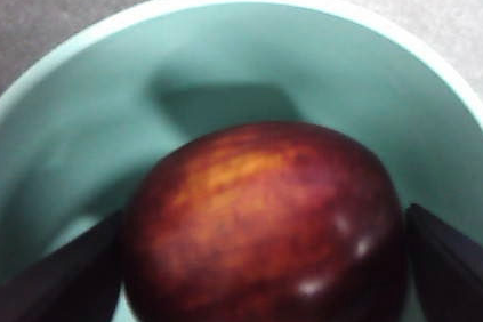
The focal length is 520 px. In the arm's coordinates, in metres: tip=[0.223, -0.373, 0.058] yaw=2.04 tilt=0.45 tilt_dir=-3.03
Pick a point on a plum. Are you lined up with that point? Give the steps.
Plum: pixel (264, 244)
Where the gripper would land: (274, 222)
Offset right in the picture ≈ -0.007 m
Offset up in the picture ≈ 0.001 m
Picture right, in the arm's axes = (cos(yaw), sin(yaw)) = (cos(2.04), sin(2.04)) = (-0.452, 0.892)
Picture up, in the arm's axes = (-sin(yaw), cos(yaw)) = (-0.892, -0.452)
Move = offset right * picture right + offset up * picture up = -0.007 * (-0.452, 0.892) + 0.001 * (-0.892, -0.452) = (0.002, -0.007) m
Target = tip + move = (0.223, -0.373) + (0.002, -0.007) = (0.225, -0.380) m
Distance to move = sqrt(0.002^2 + (-0.007)^2) = 0.007 m
Lined up (within 0.02 m)? 0.007 < 0.02, so yes
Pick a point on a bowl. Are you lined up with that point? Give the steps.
Bowl: pixel (240, 7)
Where the gripper would land: (274, 222)
Offset right in the picture ≈ -0.010 m
Offset up in the picture ≈ 0.047 m
Picture right, in the arm's axes = (cos(yaw), sin(yaw)) = (cos(2.04), sin(2.04)) = (-0.452, 0.892)
Picture up, in the arm's axes = (-sin(yaw), cos(yaw)) = (-0.892, -0.452)
Move = offset right * picture right + offset up * picture up = -0.010 * (-0.452, 0.892) + 0.047 * (-0.892, -0.452) = (-0.037, -0.030) m
Target = tip + move = (0.223, -0.373) + (-0.037, -0.030) = (0.186, -0.403) m
Distance to move = sqrt((-0.037)^2 + (-0.030)^2) = 0.048 m
Lined up (within 0.02 m)? 0.048 >= 0.02, so no
